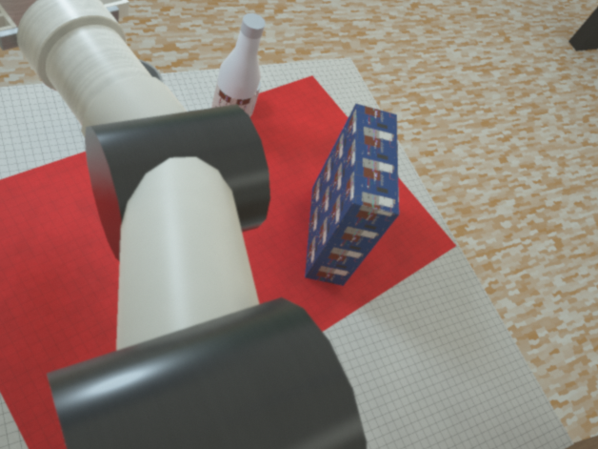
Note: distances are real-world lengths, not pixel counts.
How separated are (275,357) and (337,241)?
0.531 meters

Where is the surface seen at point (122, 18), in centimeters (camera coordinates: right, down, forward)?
(-59.0, -68.6, 191.4)

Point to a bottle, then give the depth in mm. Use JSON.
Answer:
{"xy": [241, 68], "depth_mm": 798}

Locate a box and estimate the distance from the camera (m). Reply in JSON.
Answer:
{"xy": [353, 195], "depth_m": 0.687}

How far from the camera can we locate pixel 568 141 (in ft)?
7.357

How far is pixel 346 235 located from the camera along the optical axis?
740 millimetres

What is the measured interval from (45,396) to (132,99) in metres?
0.427

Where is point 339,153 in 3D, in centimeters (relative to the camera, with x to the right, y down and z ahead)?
(5.6, -9.8, 80.0)

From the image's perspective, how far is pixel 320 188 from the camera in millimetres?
872

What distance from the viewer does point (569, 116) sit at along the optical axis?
2.330m

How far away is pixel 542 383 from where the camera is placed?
5.321ft

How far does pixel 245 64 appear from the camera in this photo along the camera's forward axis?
79.5 centimetres

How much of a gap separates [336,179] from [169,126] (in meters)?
0.424

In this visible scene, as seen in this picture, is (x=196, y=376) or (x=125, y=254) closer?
(x=196, y=376)

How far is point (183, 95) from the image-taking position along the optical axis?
0.962 meters

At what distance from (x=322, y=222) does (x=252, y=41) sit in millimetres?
263

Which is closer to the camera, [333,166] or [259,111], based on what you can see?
[333,166]

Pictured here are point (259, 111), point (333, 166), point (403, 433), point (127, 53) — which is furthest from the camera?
point (259, 111)

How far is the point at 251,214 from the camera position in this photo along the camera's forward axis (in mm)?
409
